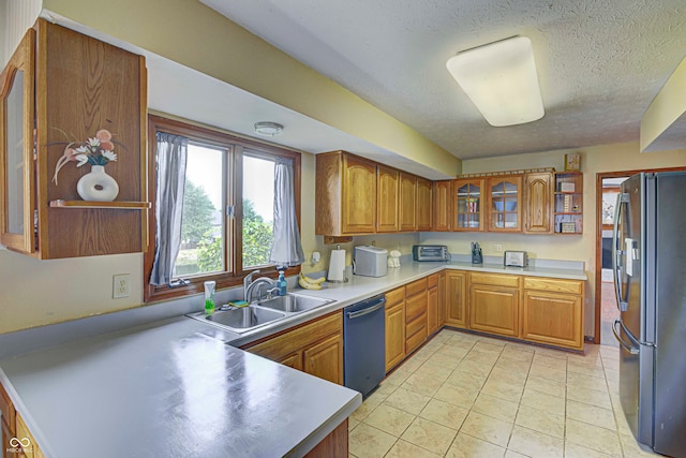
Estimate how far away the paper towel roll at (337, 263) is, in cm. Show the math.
Edge pixels: (338, 249), (335, 281)
Actual span ≈ 30.0 cm
Apparent span = √((338 - 335)² + (281 - 249)²) = 32 px
Focal length ≈ 320 px
Depth = focal length · actual span / apparent span = 320 · 30.0 / 32 = 300.0 cm
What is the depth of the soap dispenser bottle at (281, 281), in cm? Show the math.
Edge pixels: (281, 269), (281, 296)
Actual span ≈ 19.8 cm
Apparent span = 296 - 269 = 27 px
Depth = focal length · actual span / apparent span = 320 · 19.8 / 27 = 234.7 cm
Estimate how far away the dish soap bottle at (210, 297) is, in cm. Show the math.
Edge pixels: (209, 280), (209, 315)
Actual span ≈ 21.0 cm
Apparent span = 315 - 280 = 35 px
Depth = focal length · actual span / apparent span = 320 · 21.0 / 35 = 192.0 cm
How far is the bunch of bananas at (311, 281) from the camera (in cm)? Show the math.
Edge pixels: (298, 276), (325, 281)
Actual span ≈ 22.5 cm
Apparent span = √((325 - 298)² + (281 - 276)²) = 27 px
Depth = focal length · actual span / apparent span = 320 · 22.5 / 27 = 266.7 cm
